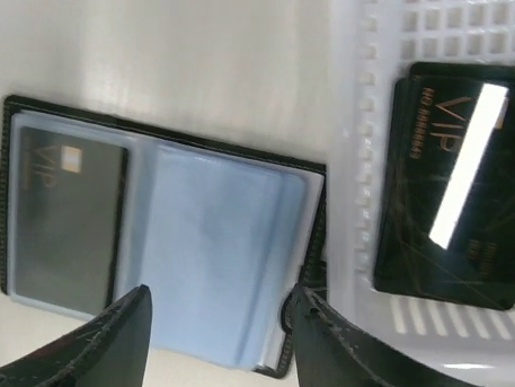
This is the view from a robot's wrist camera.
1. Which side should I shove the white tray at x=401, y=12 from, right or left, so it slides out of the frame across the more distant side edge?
right
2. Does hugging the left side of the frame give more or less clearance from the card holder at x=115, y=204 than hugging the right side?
less
